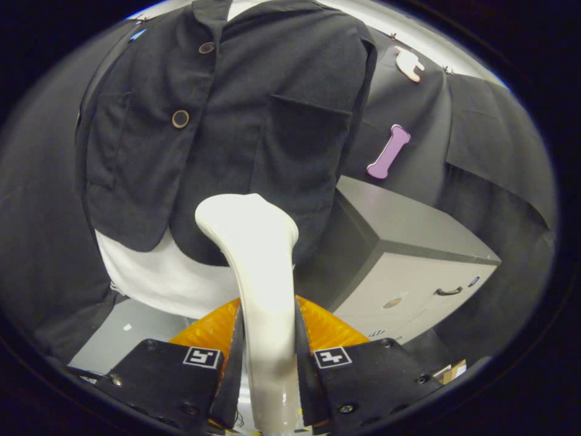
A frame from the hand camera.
[INFO] camera depth of the point at [396, 106]: 23.6 inches.
[INFO] the point at [200, 84] distance from viewpoint: 5.8 inches.
[INFO] the point at [344, 117] depth from viewpoint: 7.7 inches.
[INFO] depth reading for the point at [282, 310]: 4.3 inches.
[INFO] the point at [177, 304] rearward offset from the point at [353, 336]: 8.2 inches.
[INFO] the point at [344, 117] / the point at [285, 83] distance: 3.1 inches.
[INFO] depth to the point at [285, 83]: 6.7 inches.
